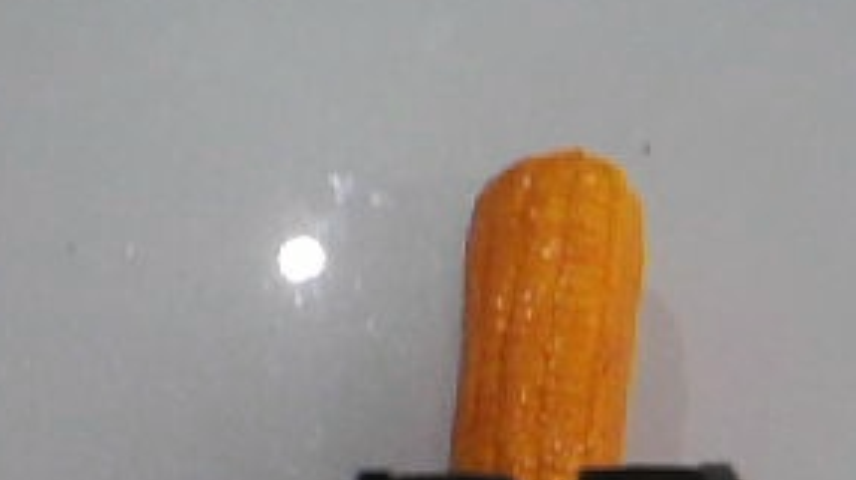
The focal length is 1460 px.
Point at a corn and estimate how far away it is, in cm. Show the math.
Location: (553, 248)
Opposite edges: (465, 360), (631, 371)
Span in pixels = sqrt((631 - 465)**2 + (371 - 360)**2) = 166 px
Physical span ~ 3.9 cm
Distance = focal length * physical span / span in pixels = 1460 * 3.9 / 166 = 34.3 cm
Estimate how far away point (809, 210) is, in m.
0.399
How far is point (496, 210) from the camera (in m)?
0.359
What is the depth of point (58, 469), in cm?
37.0
